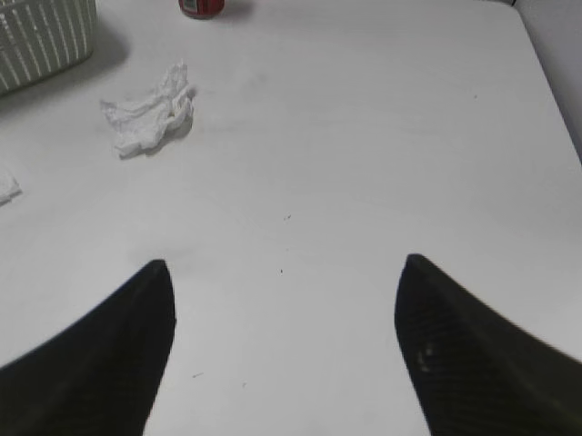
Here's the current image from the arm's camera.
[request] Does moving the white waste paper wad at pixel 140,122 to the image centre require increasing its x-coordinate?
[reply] yes
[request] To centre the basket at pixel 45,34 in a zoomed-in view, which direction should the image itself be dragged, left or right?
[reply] right
